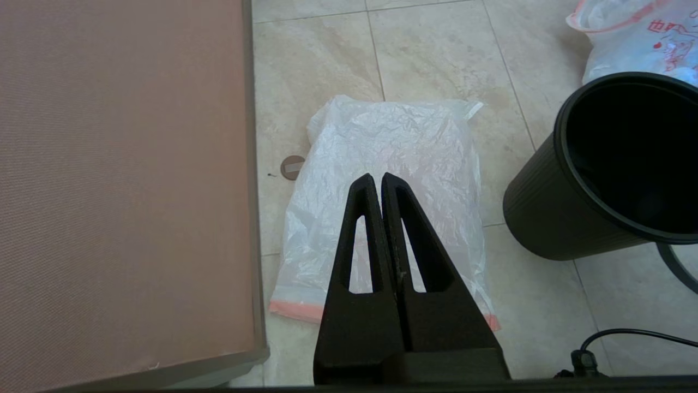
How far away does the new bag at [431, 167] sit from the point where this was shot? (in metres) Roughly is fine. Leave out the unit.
0.65
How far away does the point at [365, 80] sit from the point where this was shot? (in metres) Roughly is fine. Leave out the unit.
0.84
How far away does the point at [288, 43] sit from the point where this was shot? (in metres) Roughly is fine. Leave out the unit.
0.89
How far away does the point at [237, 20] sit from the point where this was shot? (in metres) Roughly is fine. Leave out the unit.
0.77
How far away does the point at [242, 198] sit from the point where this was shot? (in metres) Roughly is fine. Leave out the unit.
0.61
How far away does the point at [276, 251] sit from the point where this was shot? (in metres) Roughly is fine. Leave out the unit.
0.67
